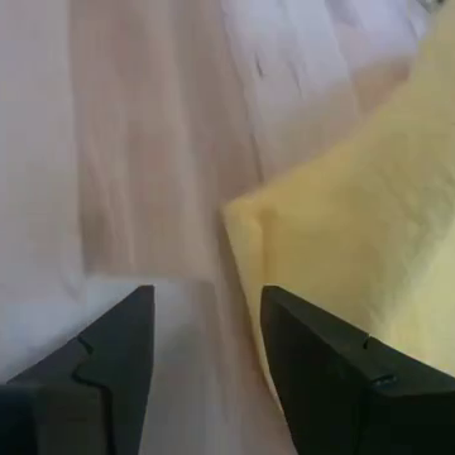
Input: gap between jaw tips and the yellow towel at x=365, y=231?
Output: Around 5.3 centimeters.
